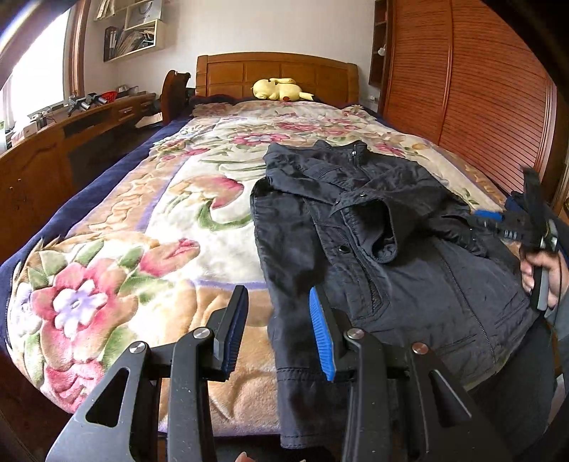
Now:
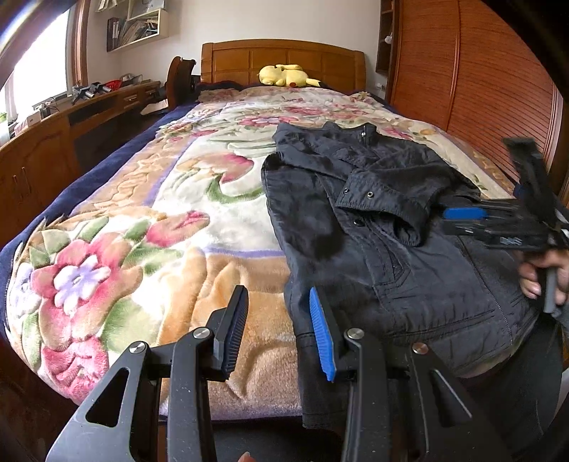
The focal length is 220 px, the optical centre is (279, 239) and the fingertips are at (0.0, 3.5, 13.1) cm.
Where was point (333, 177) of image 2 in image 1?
[320, 202]
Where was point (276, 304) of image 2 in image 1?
[259, 338]
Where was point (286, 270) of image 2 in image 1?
[270, 304]
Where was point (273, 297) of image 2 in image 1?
[257, 331]
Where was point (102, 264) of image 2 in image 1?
[99, 290]
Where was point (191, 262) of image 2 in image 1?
[182, 294]
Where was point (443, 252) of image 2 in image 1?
[426, 279]
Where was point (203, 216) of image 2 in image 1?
[194, 245]
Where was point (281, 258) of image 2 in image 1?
[266, 291]
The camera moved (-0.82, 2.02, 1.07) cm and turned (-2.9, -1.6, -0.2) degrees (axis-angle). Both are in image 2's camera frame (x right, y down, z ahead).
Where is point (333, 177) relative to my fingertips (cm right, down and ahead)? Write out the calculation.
Same point in image 1: (320, 202)
Lens distortion: too large to triangulate
Estimated depth ≈ 30.5 cm
Right of the camera ≈ 7.9 cm
Down from the camera ≈ -9.0 cm
Offset = (right, down, depth) - fingertips = (7.9, -9.0, 30.5) - (0.0, 3.5, 13.1) = (7.9, -12.5, 17.4) cm
Between the fingers? no
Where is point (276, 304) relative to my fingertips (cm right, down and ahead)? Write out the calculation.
Same point in image 1: (259, 338)
Lens distortion: too large to triangulate
Estimated depth ≈ 13.7 cm
Right of the camera ≈ -0.2 cm
Down from the camera ≈ 4.2 cm
Offset = (right, down, depth) - fingertips = (-0.2, 4.2, 13.7) - (0.0, 3.5, 13.1) = (-0.2, 0.7, 0.6) cm
Between the fingers? yes
